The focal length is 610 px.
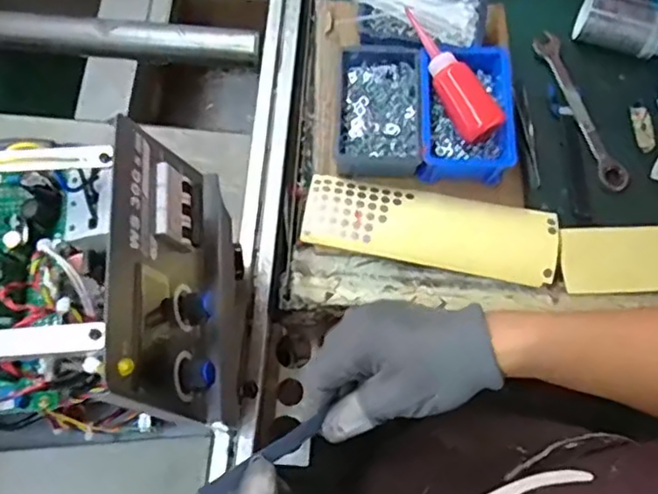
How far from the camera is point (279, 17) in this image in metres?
0.78

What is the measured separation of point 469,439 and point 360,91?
37.9cm

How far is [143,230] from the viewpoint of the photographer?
390mm

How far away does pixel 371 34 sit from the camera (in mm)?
675

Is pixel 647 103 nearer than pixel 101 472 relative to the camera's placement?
No

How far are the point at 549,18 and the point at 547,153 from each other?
0.20 metres

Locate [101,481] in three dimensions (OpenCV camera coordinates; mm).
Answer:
(-218, 224, 582)

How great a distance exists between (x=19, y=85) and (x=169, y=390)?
60.89 inches

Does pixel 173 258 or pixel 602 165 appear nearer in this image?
pixel 173 258

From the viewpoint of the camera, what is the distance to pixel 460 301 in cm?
63.7

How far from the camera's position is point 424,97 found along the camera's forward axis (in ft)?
2.17

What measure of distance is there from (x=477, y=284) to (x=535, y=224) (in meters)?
0.09

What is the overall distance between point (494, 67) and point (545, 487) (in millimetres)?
521

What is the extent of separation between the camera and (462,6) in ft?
2.28

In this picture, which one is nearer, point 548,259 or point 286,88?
point 548,259

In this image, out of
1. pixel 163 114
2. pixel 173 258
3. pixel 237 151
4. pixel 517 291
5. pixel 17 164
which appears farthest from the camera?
pixel 163 114

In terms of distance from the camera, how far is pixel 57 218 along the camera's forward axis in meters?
0.42

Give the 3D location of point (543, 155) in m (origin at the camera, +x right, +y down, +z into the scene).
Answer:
(0.244, -0.104, 0.693)

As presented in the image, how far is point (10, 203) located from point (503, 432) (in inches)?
17.63

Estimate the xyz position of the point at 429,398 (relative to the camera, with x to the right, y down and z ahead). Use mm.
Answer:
(59, 89, 359)

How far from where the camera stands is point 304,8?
30.19 inches

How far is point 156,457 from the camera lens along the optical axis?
1.906ft

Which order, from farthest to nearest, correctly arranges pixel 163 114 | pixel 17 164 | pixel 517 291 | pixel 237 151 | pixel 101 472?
pixel 163 114 → pixel 237 151 → pixel 517 291 → pixel 101 472 → pixel 17 164
